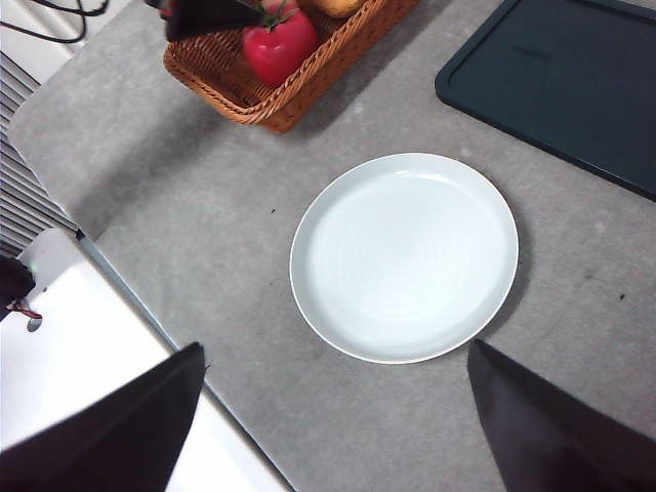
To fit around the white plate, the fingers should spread 19 cm.
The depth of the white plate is 38 cm.
